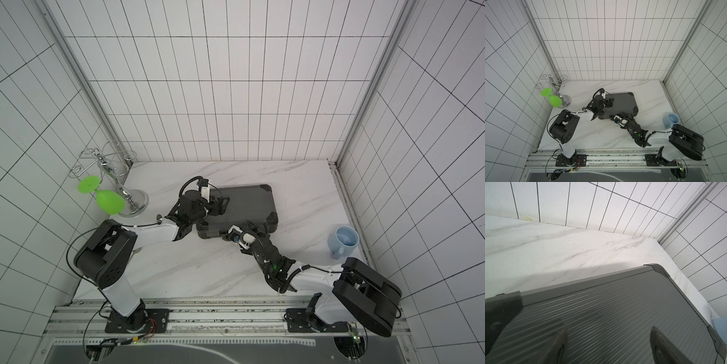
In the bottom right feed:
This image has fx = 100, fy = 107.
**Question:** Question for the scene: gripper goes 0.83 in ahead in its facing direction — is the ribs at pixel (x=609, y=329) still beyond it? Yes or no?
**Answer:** no

